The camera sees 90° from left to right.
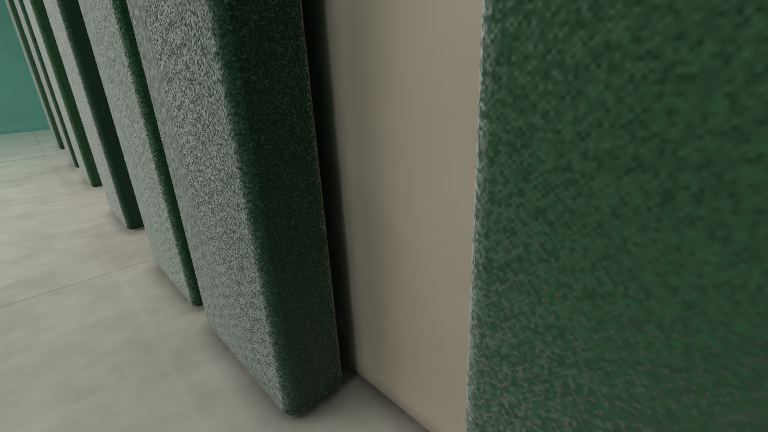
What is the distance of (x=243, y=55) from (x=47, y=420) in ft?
2.362

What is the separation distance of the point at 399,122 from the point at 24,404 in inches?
33.46

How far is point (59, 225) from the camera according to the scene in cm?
157.5

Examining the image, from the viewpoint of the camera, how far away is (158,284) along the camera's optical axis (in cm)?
109.0

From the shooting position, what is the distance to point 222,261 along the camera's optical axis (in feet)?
2.156

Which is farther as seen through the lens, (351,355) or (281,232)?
(351,355)

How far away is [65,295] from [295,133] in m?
0.984

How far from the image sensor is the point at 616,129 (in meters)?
0.166

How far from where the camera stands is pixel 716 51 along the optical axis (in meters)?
0.136

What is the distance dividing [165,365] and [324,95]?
0.637m

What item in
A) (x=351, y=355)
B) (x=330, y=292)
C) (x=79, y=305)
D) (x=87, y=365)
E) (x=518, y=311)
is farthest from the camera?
(x=79, y=305)

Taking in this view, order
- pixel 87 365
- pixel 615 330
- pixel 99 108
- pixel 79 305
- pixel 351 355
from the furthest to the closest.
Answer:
pixel 99 108
pixel 79 305
pixel 87 365
pixel 351 355
pixel 615 330

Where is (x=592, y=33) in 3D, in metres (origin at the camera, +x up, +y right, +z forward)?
(0.077, 0.088, 0.162)

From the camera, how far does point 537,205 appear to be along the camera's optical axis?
20.3cm

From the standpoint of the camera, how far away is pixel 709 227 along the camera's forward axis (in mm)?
152

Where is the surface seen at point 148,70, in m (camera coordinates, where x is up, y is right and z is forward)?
(0.250, -0.405, 0.664)

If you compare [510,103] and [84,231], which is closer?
[510,103]

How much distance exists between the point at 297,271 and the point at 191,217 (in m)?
0.291

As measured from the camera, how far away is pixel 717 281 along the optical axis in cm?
15.5

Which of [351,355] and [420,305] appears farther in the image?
[351,355]

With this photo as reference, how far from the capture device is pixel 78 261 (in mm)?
1253

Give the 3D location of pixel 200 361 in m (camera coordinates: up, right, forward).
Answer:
(-0.298, -0.376, 0.790)

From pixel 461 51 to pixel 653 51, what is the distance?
25.2 cm
